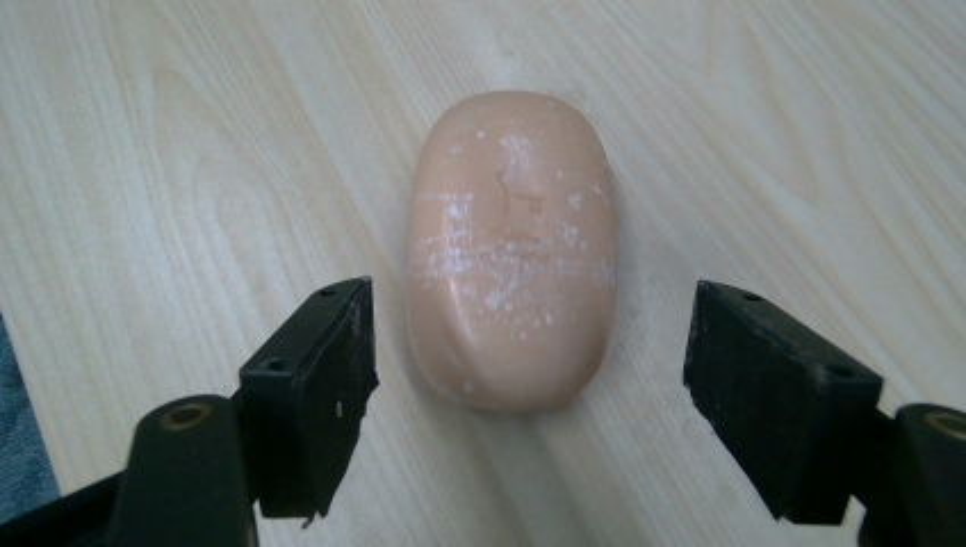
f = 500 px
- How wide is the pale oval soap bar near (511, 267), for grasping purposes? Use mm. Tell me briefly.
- Measured across, the pale oval soap bar near (511, 267) comes to 57 mm.
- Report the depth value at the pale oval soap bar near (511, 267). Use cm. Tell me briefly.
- The pale oval soap bar near (511, 267) appears at a camera distance of 12.7 cm.
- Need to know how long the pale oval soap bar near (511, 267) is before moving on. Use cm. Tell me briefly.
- Lengthwise, the pale oval soap bar near (511, 267) comes in at around 8.9 cm.
